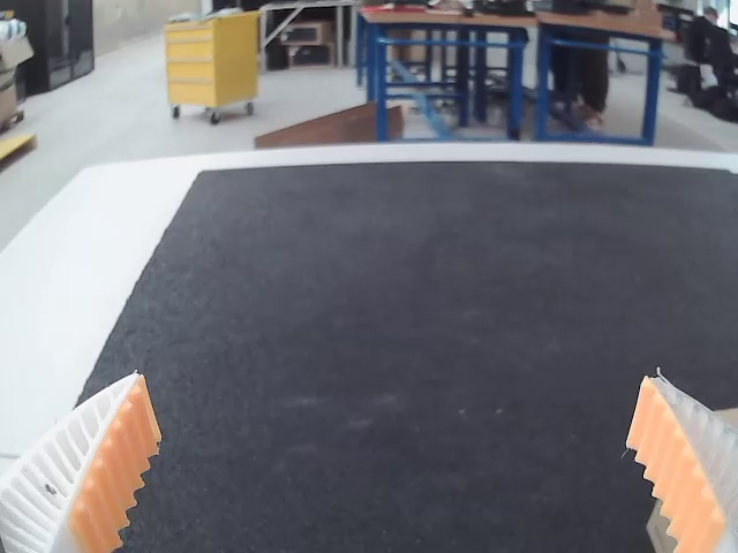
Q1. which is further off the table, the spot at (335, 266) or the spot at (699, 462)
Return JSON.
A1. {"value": "spot at (699, 462)"}

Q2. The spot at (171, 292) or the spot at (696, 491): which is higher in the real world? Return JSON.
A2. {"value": "spot at (696, 491)"}

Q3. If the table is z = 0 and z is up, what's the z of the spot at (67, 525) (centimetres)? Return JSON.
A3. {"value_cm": 20.6}

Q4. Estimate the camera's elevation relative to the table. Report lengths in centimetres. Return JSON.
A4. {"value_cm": 27.7}

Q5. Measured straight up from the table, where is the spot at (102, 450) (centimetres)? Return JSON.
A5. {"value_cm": 20.5}

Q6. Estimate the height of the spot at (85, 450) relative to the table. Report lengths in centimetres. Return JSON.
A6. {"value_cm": 20.5}

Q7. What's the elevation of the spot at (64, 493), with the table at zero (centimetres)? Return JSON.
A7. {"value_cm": 20.6}

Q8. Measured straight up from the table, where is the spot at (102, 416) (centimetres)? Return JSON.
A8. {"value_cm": 20.5}

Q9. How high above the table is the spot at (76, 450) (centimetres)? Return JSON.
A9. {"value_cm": 20.7}

